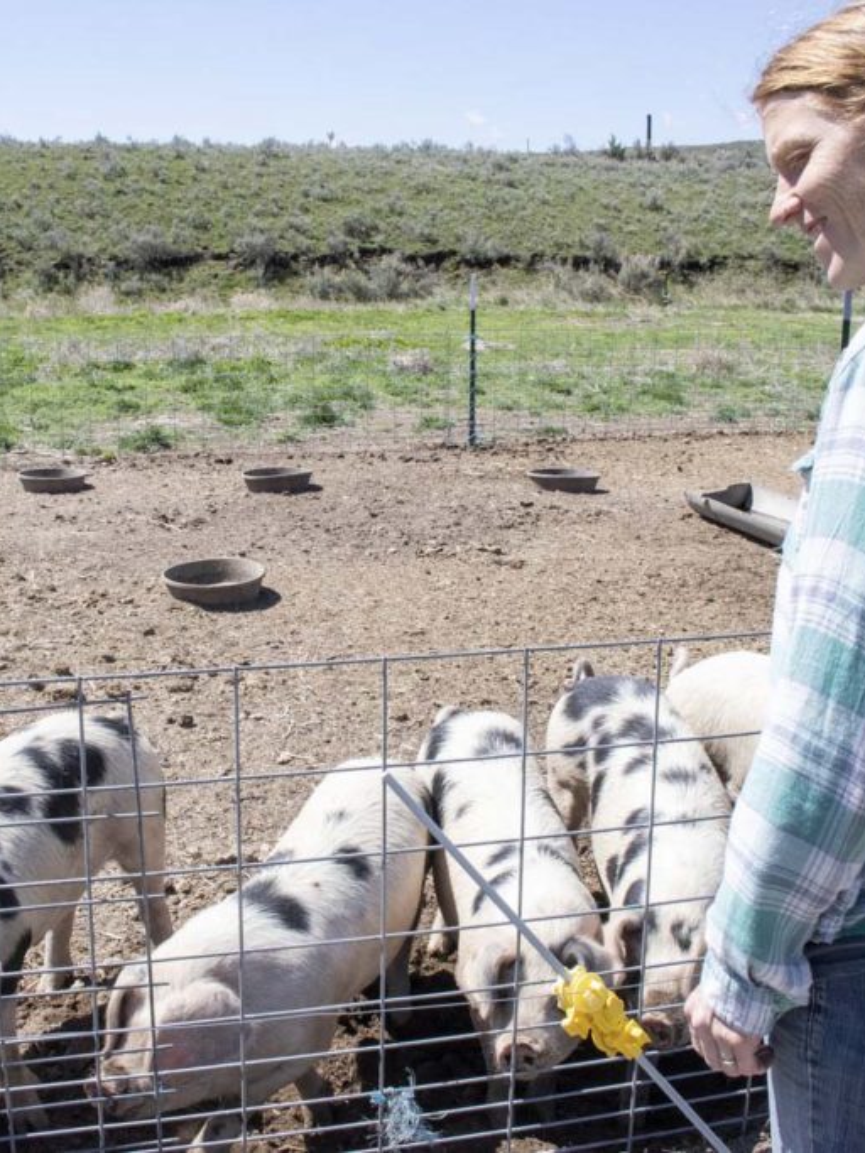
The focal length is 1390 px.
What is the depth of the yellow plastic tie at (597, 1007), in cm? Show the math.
Opposite edges: (563, 976), (638, 1059)
Actual span ≈ 18.9 cm
Apparent span = √((638 - 563)² + (1059 - 976)²) = 112 px
Distance from the camera = focal length · actual span / apparent span = 1390 · 18.9 / 112 = 234.6 cm
